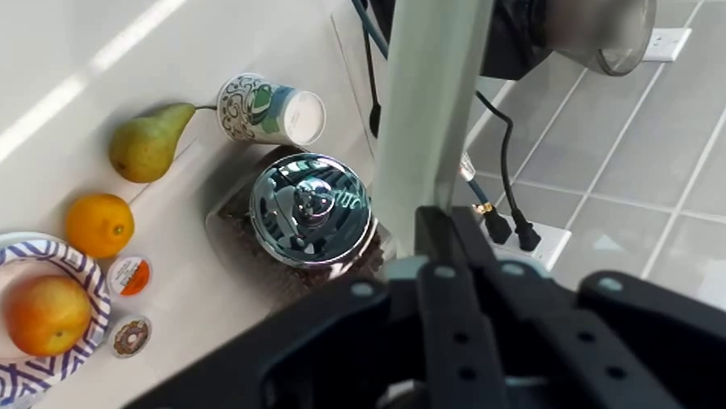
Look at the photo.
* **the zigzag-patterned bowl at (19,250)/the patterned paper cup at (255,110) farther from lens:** patterned paper cup
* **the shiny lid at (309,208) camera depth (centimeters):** 62.3
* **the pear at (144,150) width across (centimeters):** 6.2
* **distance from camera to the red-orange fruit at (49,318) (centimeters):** 56.3
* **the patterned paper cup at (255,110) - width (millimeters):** 69
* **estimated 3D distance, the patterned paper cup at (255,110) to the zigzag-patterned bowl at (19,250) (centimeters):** 27.5
